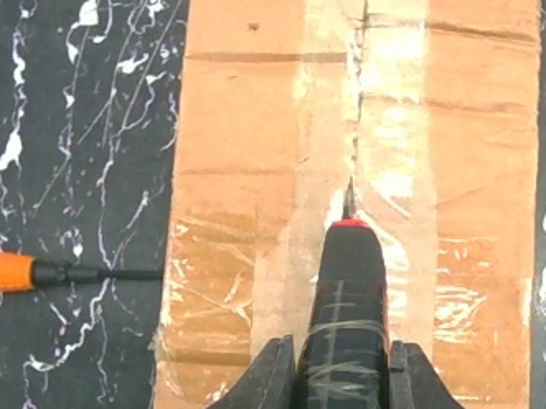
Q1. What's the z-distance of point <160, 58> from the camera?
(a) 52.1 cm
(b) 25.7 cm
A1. (a)

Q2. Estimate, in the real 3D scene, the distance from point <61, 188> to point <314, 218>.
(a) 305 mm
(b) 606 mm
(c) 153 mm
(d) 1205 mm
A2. (a)

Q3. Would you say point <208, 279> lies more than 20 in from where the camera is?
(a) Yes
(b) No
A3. (b)

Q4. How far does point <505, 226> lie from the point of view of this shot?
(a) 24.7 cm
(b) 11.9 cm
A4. (a)

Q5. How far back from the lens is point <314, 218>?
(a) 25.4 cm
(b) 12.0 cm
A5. (a)

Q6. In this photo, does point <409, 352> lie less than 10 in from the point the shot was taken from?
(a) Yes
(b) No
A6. (a)

